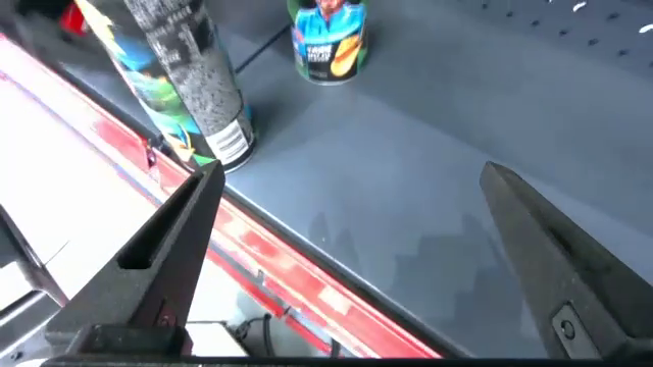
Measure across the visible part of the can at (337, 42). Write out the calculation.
Actual size ≈ 6.1 cm
Opposite edges: (293, 42), (366, 42)
Size in pixels = 366 − 293 = 73 px
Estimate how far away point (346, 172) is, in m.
0.254
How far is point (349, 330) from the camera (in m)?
0.217
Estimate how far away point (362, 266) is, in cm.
21.8
